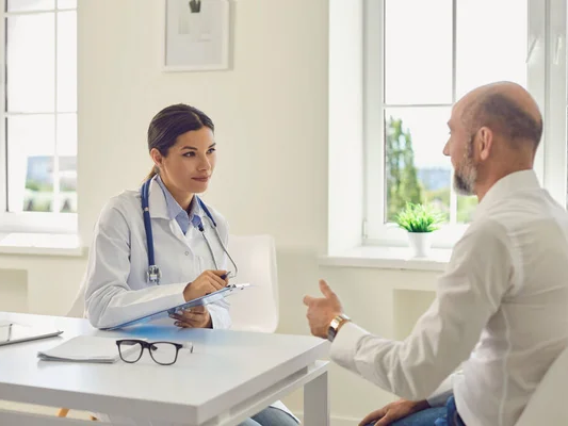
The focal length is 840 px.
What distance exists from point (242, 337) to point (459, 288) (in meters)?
0.69

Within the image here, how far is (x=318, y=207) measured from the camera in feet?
11.4

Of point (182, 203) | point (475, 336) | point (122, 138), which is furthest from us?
point (122, 138)

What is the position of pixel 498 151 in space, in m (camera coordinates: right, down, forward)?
(0.44, -0.13, 1.73)

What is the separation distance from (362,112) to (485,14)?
677 mm

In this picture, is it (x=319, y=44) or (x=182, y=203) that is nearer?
(x=182, y=203)

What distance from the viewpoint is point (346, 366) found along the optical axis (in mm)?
1802

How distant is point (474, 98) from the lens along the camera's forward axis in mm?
1747

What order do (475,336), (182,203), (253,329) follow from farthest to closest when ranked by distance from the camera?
(253,329), (182,203), (475,336)

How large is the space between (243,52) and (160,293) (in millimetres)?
1647

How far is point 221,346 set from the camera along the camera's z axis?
1.98 meters

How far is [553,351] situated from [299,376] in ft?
1.96

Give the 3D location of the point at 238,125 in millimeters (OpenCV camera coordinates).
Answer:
(-195, -373, 3590)

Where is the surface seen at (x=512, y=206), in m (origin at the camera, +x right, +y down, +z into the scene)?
(0.45, -0.01, 1.67)

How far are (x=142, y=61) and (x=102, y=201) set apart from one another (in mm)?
652

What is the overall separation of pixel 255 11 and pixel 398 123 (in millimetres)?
811

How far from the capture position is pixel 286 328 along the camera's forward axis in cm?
355

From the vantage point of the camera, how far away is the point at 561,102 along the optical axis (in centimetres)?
351

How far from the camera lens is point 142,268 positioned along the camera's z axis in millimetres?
2397

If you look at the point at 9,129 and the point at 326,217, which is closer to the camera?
the point at 326,217

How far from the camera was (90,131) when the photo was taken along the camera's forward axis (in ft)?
12.5

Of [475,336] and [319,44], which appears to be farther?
[319,44]

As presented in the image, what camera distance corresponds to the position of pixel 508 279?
5.23 ft
